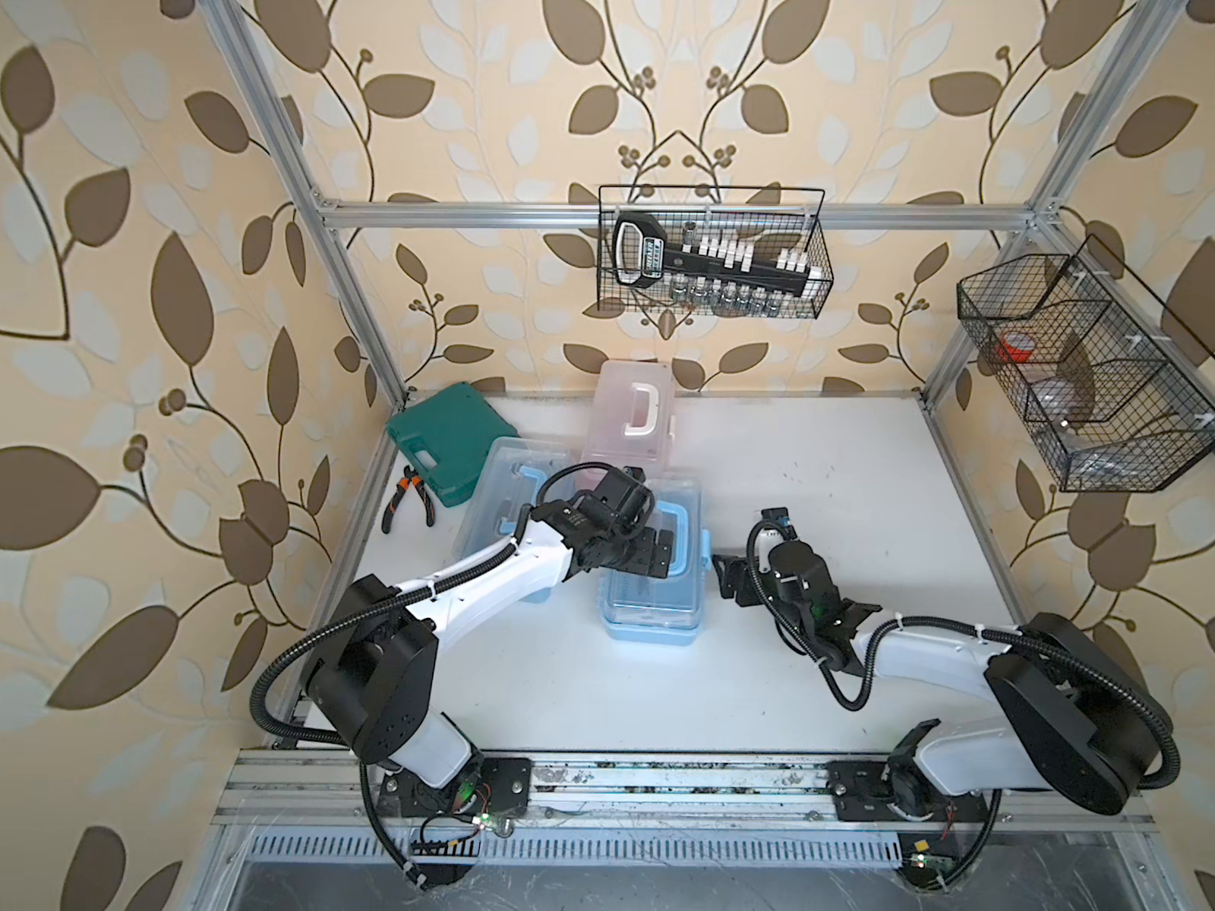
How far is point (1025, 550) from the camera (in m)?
0.982
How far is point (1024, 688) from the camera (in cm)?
44.6
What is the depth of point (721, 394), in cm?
124.7
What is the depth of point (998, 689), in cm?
46.0
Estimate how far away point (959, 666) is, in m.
0.512
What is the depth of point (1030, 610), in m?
0.963
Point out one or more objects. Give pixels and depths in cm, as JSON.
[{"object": "pink toolbox with clear lid", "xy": [632, 417], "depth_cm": 102.3}, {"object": "red tape roll", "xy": [1015, 346], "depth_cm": 82.0}, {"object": "green plastic tool case", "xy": [457, 427], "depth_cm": 111.2}]
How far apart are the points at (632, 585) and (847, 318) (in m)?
0.667
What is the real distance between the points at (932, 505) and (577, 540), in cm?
75.6
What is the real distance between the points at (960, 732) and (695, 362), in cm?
80.8
